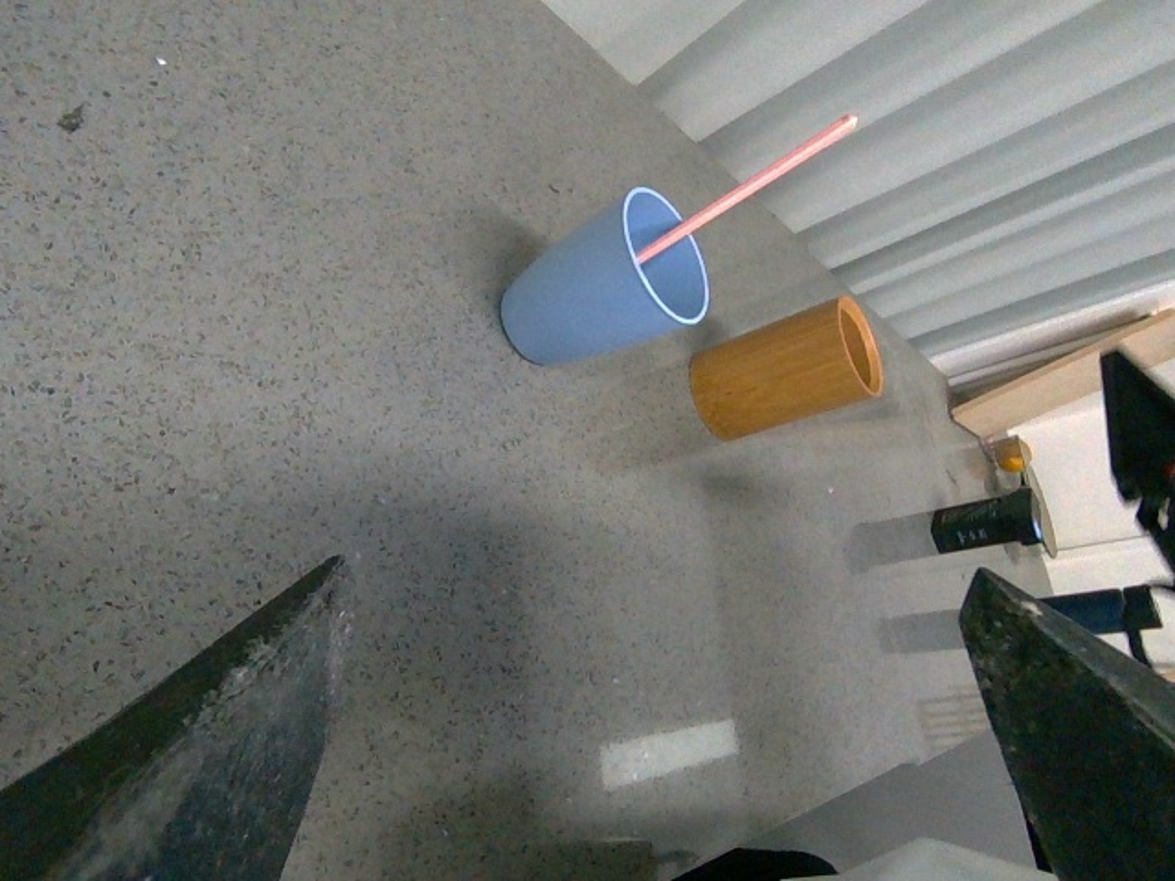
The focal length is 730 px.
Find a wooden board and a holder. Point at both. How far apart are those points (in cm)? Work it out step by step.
Wooden board: at (1074, 368), depth ≈ 121.0 cm
Holder: at (786, 368), depth ≈ 54.1 cm
Offset across the image ≈ 69.6 cm
Depth offset = 121.0 - 54.1 = 66.9 cm
Total distance = sqrt(offset across the image^2 + depth offset^2) = sqrt(69.6^2 + 66.9^2) = 96.5 cm
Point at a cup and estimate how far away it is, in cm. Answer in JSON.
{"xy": [606, 300], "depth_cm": 37.2}
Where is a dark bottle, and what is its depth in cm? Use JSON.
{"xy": [988, 525], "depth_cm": 94.6}
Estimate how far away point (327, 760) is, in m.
0.276
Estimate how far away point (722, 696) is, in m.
0.497
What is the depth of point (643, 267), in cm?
42.4
